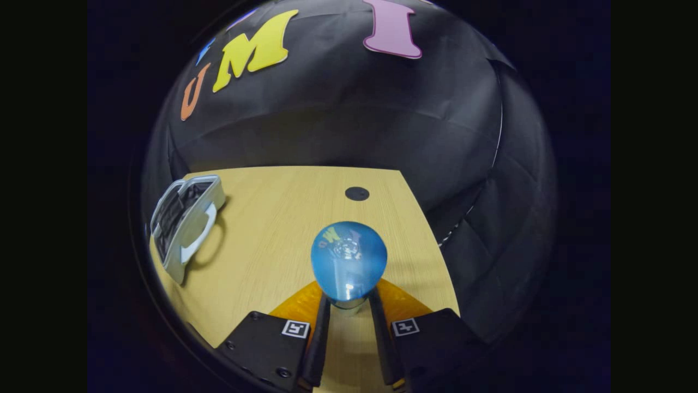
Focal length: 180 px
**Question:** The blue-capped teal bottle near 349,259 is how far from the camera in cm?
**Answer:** 7.9cm

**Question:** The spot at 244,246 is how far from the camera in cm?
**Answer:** 25.9cm

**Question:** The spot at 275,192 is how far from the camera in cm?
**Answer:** 39.7cm

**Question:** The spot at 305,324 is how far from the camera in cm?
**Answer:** 6.6cm

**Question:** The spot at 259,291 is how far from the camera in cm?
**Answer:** 19.2cm

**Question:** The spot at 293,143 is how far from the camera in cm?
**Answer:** 47.4cm

